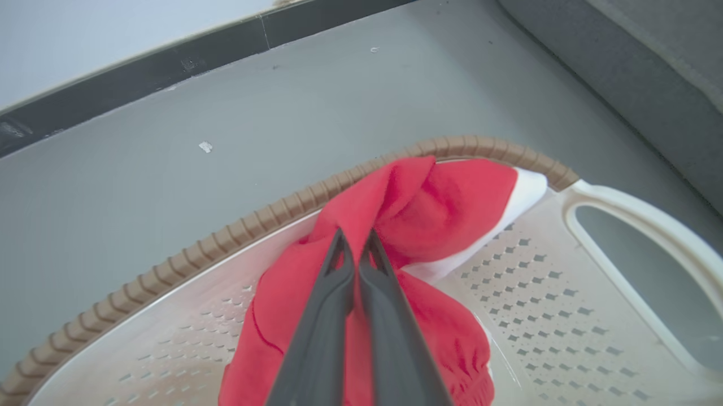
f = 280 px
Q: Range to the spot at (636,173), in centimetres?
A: ~32 centimetres
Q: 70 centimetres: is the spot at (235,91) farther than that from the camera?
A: Nope
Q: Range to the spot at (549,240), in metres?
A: ~0.14 metres
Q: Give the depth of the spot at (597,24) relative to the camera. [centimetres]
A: ~25 centimetres
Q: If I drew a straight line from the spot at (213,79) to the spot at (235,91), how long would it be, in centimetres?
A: ~4 centimetres
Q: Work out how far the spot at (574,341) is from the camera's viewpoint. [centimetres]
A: ~15 centimetres
